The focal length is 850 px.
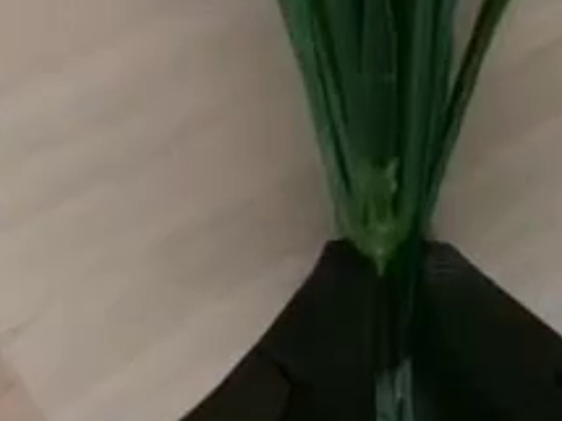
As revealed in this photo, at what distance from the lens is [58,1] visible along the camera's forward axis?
10.0cm

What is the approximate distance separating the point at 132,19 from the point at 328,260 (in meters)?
0.037

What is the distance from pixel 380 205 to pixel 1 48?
5.0cm

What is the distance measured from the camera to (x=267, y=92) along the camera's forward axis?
0.102 meters

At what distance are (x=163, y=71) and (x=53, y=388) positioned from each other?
0.149 feet

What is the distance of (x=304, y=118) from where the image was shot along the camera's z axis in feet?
0.338

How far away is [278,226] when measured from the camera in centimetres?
10.7

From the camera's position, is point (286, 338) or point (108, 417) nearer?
point (286, 338)

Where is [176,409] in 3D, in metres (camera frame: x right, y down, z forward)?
(-0.014, 0.026, 0.115)

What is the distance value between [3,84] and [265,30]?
33mm

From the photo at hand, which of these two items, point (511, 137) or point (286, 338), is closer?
point (286, 338)

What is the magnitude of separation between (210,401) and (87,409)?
0.055 meters

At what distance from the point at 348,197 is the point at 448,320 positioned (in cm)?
2.7

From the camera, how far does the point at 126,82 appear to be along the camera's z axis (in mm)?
103

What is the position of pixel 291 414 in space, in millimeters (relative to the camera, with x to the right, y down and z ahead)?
(1, 15, 64)

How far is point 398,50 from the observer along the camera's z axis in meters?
0.099

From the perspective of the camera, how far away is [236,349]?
112 mm

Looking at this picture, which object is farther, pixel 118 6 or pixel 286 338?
pixel 118 6

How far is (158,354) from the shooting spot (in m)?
0.113

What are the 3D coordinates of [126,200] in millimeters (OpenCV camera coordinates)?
(-19, -1, 107)

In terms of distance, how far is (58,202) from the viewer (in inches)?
4.24
